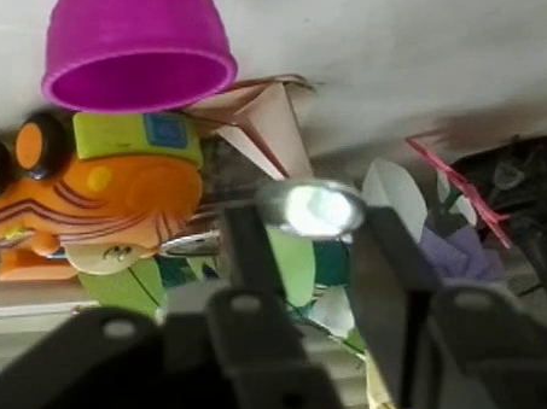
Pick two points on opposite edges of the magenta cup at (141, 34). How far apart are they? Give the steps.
True span ≈ 5.0 cm
Edge pixels: (47, 39), (223, 30)
Span in the image = √((223 - 47)² + (39 - 30)²) = 176 px
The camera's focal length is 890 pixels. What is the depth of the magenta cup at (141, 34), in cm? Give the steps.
Depth = focal length · true span / span in the image = 890 · 5.0 / 176 = 25.3 cm
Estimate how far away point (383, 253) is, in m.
0.149
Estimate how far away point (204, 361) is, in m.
0.121
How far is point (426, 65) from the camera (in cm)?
39.1
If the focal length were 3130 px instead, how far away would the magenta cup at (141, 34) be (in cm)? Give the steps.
Depth = focal length · true span / span in the image = 3130 · 5.0 / 176 = 88.9 cm
